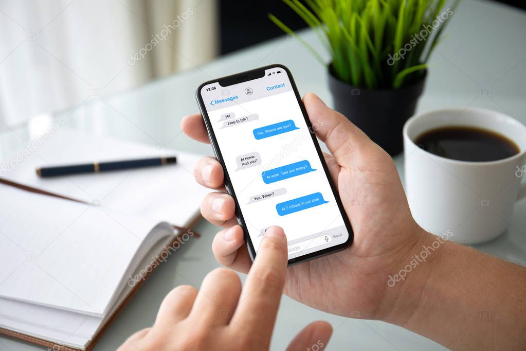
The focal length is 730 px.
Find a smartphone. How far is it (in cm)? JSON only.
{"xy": [273, 162], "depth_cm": 53.9}
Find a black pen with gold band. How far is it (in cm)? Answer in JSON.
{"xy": [102, 167], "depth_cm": 64.8}
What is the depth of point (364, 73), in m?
0.625
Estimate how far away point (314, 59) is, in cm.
83.9
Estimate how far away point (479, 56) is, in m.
0.810
